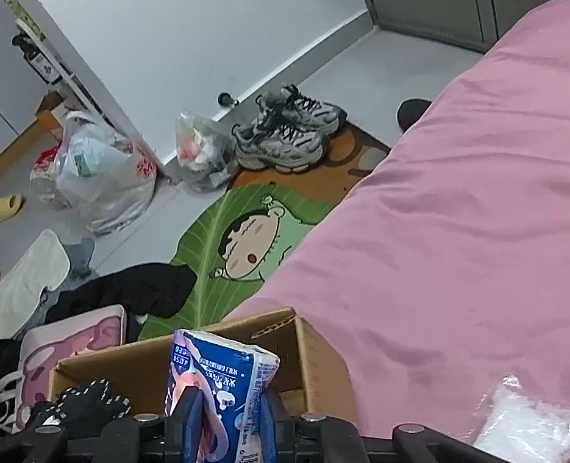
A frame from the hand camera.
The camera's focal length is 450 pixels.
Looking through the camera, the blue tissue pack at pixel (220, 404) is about 4.8 in away.
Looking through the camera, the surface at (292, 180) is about 43.4 in away.
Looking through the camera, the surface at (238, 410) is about 4.7 in away.
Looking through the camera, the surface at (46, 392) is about 31.4 in away.
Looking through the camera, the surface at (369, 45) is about 55.8 in away.
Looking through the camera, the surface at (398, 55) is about 52.4 in away.
